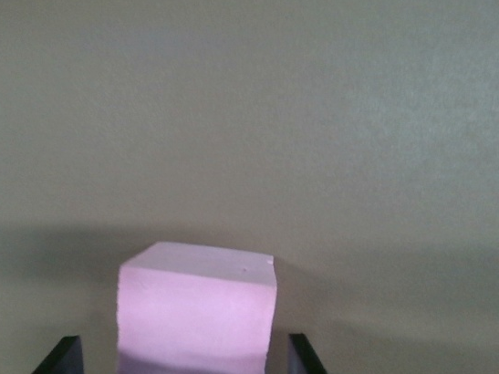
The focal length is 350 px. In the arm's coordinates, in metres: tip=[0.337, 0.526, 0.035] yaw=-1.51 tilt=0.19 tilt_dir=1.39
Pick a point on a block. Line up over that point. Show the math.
Block: at (195, 305)
Spot straight below the gripper: (186, 339)
Gap right in the image ≈ 0.011 m
Gap up in the image ≈ 0.025 m
Image right, in the arm's axes = (cos(yaw), sin(yaw)) = (cos(-1.51), sin(-1.51)) = (0.061, -0.998)
Image up, in the arm's axes = (-sin(yaw), cos(yaw)) = (0.998, 0.061)
Move = gap right × image right + gap up × image up = 0.011 × (0.061, -0.998) + 0.025 × (0.998, 0.061) = (0.026, -0.009) m
Target = tip + move = (0.337, 0.526) + (0.026, -0.009) = (0.363, 0.517) m
Length of the move = √(0.026² + (-0.009)²) = 0.028 m
Already lined up (within 0.02 m)? 0.028 ≥ 0.02, so no
